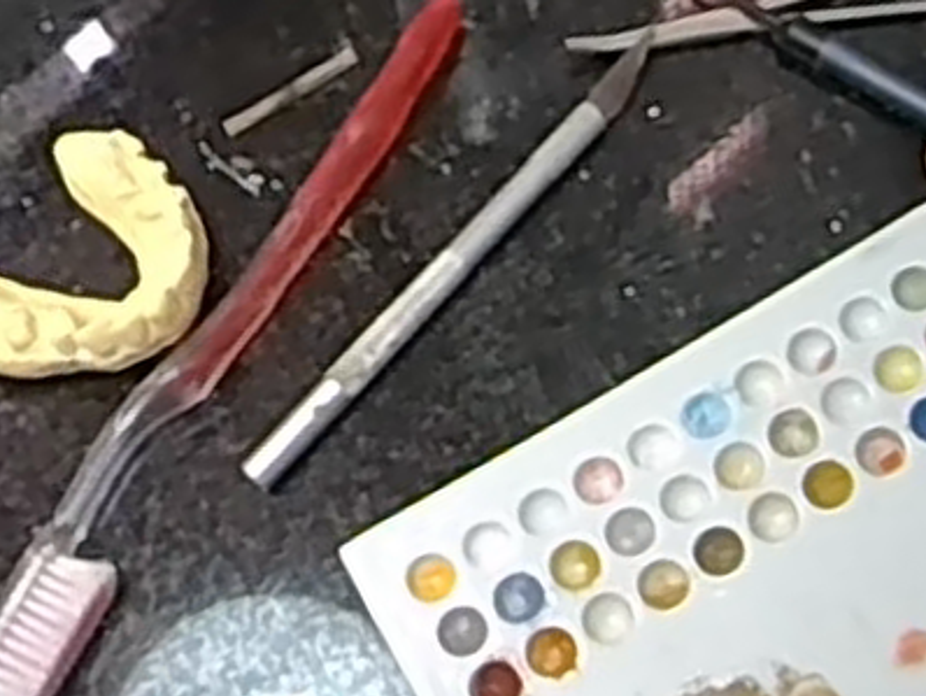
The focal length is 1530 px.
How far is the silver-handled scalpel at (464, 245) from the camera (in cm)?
34.9
